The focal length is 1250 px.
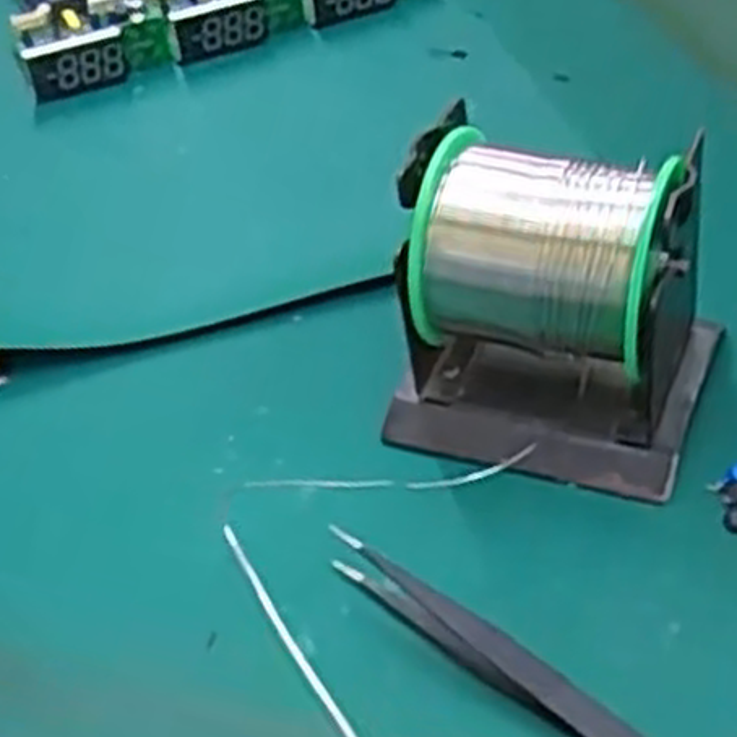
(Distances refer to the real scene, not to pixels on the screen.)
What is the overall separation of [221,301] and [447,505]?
13.7cm

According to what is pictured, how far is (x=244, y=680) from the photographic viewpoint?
1.145 ft

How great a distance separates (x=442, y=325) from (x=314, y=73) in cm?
24.6

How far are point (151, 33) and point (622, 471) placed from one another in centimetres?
35.1

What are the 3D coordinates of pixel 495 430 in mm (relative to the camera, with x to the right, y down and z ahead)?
(40, 20, 393)

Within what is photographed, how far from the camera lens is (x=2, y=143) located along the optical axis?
0.578 metres

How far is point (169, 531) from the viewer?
39.2 cm

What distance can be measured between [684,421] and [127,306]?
0.680 ft

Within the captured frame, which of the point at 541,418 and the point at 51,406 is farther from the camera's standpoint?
the point at 51,406

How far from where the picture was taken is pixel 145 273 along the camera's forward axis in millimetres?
486

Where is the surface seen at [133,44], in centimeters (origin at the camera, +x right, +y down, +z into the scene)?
(-11.1, -15.4, 60.5)

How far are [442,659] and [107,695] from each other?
97 millimetres

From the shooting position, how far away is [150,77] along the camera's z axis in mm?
603

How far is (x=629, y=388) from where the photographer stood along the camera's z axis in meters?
0.397

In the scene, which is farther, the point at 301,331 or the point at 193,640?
the point at 301,331

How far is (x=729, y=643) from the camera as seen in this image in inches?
12.78

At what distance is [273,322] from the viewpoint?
0.457 meters

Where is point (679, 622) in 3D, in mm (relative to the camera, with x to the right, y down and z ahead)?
(84, 69, 333)

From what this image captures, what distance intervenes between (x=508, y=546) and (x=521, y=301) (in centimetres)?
7.4

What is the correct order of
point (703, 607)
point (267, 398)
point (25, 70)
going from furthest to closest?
point (25, 70)
point (267, 398)
point (703, 607)

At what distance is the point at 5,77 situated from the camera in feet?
2.001

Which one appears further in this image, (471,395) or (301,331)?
(301,331)

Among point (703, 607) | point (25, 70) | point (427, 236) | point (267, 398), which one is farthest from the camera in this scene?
point (25, 70)
